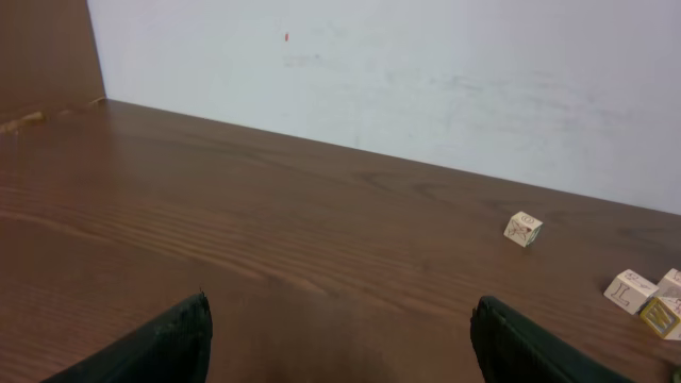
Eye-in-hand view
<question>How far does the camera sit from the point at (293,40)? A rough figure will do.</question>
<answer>Looks like 57 cm.</answer>
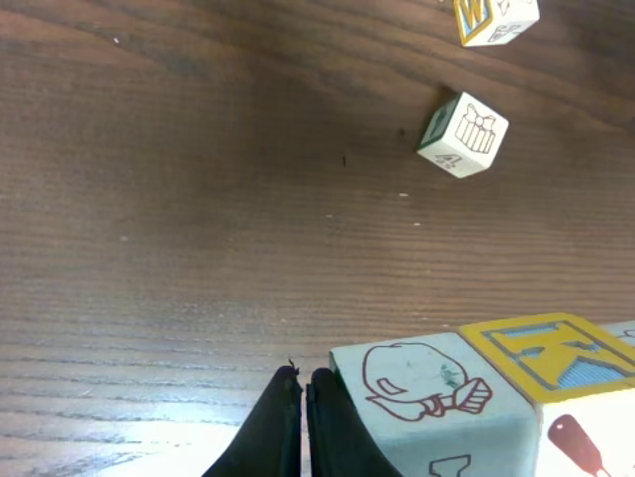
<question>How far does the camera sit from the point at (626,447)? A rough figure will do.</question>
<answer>Looks like 9 cm.</answer>
